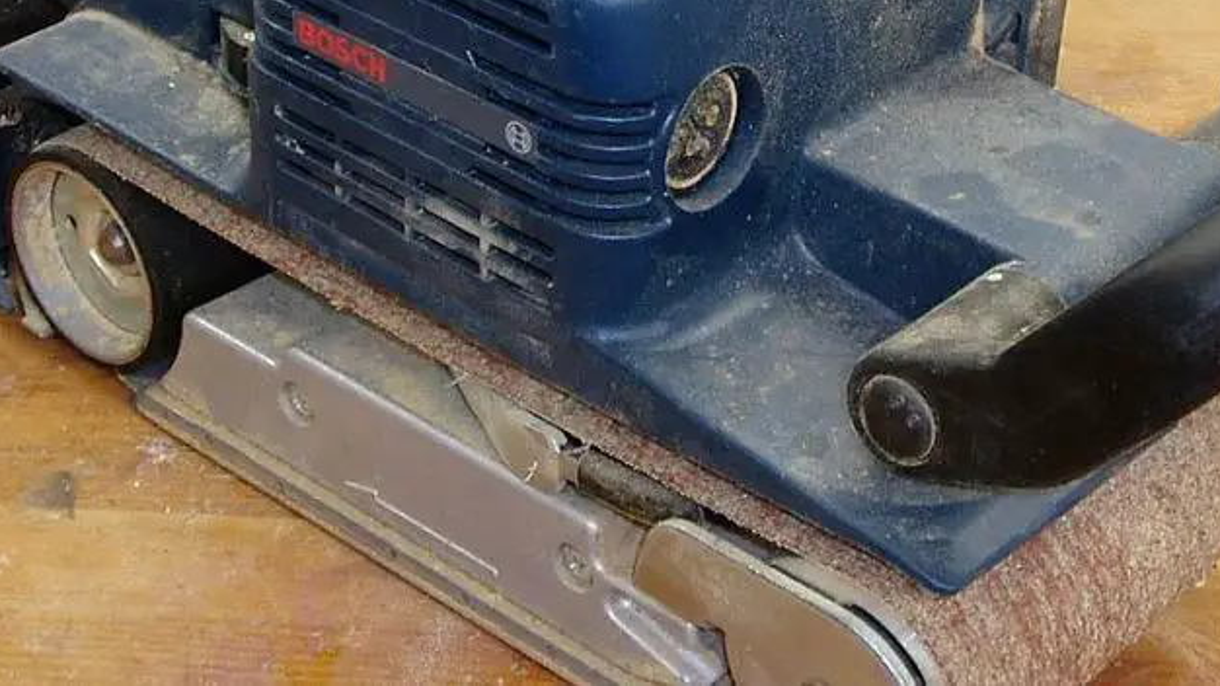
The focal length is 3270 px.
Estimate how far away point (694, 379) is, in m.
0.696
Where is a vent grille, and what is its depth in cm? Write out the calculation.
Position in the image: (414, 207)
Endpoints: (275, 133), (552, 283)
Span in the image = √((552 − 275)² + (283 − 133)²) = 315 px
Real span ≈ 7.0 cm
Distance from the camera = focal length × real span ÷ span in the image = 3270 × 7.0 ÷ 315 = 72.7 cm
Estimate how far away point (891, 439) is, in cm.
66.4
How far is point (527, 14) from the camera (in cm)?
67.6
